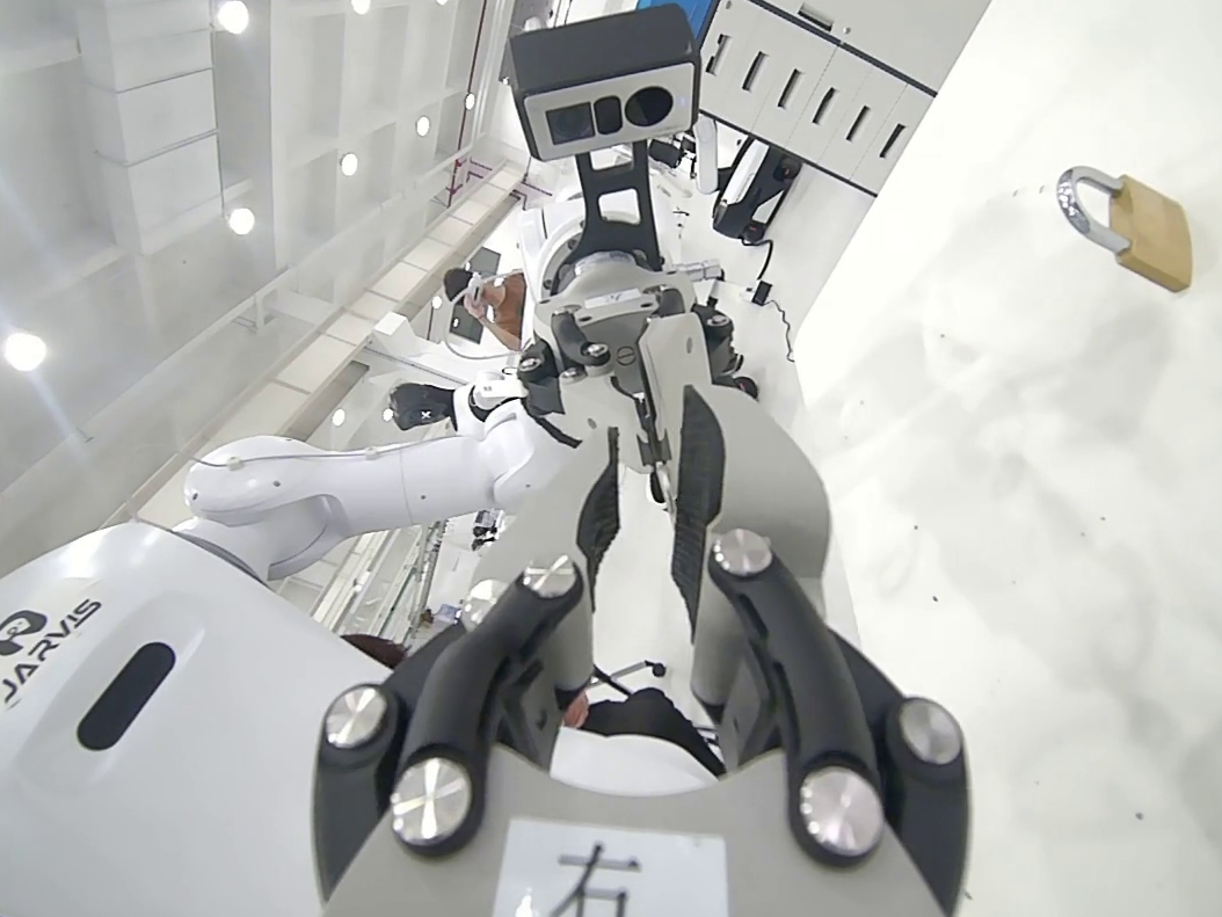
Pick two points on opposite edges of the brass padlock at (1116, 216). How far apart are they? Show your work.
Physical size ~ 6.5 cm
Edges: (1056, 182), (1193, 259)
Apparent size = sqrt((1193 - 1056)**2 + (259 - 182)**2) = 157 px
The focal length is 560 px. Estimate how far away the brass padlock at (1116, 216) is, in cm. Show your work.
Distance from the camera = focal length * physical size / apparent size = 560 * 6.5 / 157 = 23.2 cm
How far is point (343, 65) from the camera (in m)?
4.318
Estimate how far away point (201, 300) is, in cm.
396.4
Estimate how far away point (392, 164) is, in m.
5.555
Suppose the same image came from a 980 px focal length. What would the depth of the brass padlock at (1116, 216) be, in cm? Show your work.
Distance from the camera = focal length * physical size / apparent size = 980 * 6.5 / 157 = 40.6 cm
